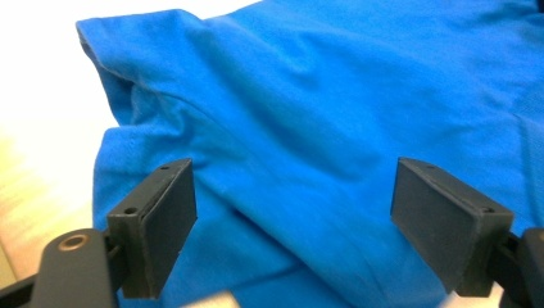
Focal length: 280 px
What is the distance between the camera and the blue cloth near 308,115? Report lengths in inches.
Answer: 5.3 inches.
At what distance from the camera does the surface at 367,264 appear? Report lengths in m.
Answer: 0.094 metres.
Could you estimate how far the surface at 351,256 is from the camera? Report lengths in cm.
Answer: 9.5 centimetres.
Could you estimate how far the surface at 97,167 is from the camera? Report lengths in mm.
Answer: 116 millimetres.
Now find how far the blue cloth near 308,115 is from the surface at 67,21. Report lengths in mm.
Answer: 213 millimetres.
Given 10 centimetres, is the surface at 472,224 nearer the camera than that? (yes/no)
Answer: Yes.
